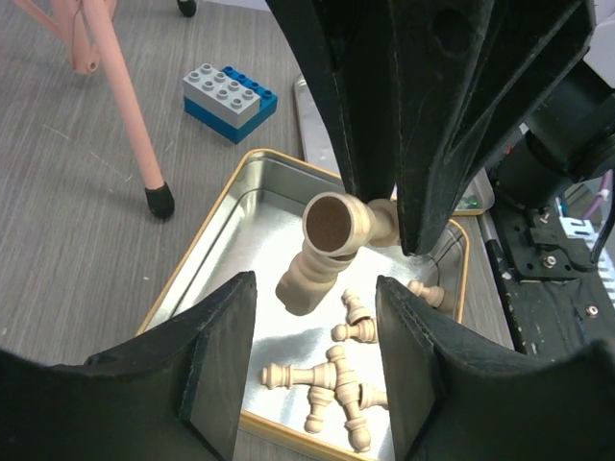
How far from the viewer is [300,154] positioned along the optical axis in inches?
15.91

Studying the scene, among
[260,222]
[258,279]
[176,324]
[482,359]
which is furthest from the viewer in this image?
[260,222]

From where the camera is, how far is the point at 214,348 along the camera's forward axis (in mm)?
91

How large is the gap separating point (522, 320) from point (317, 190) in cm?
20.7

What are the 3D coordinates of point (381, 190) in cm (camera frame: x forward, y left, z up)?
(13.6, -2.4, 1.3)

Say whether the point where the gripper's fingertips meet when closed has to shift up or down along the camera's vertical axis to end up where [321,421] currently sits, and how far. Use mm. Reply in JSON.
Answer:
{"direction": "down", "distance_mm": 104}

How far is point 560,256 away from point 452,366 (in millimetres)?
377

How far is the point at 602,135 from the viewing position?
0.979 feet

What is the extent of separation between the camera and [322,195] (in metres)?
0.11

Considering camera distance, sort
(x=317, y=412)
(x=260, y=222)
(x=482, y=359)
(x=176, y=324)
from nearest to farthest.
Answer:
(x=482, y=359) → (x=176, y=324) → (x=317, y=412) → (x=260, y=222)

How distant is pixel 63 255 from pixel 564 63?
1.068 ft

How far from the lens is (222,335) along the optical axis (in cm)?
9.9

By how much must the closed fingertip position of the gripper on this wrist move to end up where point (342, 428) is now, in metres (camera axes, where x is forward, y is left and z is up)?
(0.122, -0.021, -0.112)

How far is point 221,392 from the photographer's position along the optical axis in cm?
9.9

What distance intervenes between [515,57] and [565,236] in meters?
0.36

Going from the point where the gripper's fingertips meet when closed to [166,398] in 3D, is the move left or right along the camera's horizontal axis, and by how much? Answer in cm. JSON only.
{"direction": "left", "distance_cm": 2.4}

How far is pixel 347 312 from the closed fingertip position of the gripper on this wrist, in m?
0.18

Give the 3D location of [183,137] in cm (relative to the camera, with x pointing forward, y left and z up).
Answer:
(38.9, 11.5, 8.6)

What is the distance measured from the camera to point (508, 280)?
36.6cm

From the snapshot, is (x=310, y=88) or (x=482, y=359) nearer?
(x=482, y=359)

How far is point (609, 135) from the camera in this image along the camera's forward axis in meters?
0.30

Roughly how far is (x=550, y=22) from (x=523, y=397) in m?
0.09

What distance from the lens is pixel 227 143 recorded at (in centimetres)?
39.5

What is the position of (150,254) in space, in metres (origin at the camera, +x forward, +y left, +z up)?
(0.321, 0.120, -0.019)

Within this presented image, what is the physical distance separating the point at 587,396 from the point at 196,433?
0.07m

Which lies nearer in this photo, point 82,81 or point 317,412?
point 317,412

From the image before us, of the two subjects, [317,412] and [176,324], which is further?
[317,412]
